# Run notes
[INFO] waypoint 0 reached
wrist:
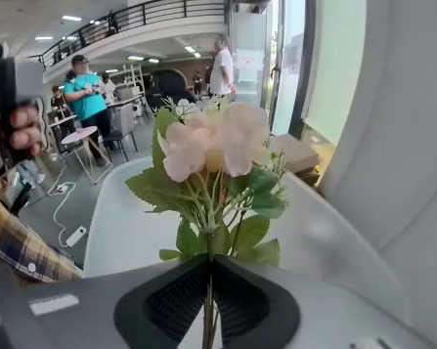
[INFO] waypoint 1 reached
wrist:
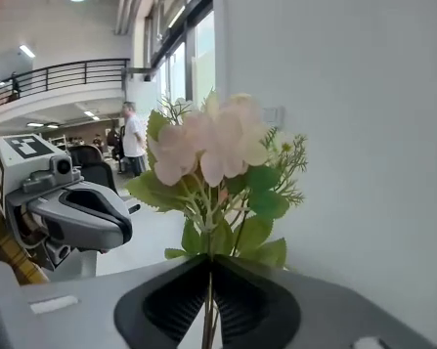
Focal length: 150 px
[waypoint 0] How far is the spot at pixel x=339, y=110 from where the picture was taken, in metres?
About 0.83 meters
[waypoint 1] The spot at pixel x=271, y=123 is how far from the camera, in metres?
About 0.57 meters
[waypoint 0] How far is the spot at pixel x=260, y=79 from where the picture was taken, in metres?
About 2.45 meters
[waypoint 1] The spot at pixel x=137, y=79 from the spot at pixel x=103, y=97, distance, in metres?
About 2.26 meters
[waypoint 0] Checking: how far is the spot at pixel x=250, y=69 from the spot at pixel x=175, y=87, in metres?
About 2.16 meters
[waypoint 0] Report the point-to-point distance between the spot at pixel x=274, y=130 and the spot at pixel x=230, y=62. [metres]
About 1.14 meters
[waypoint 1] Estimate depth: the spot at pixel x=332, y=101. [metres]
About 0.39 meters
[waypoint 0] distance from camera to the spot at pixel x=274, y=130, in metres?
About 2.08 meters
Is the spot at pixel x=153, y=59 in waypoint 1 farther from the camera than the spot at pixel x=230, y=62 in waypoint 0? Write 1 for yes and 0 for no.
1
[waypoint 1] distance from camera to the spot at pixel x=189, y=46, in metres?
About 1.43 meters
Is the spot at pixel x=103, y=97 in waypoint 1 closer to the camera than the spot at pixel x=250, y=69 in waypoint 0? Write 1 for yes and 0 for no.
0
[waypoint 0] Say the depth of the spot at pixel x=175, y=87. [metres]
About 0.89 meters
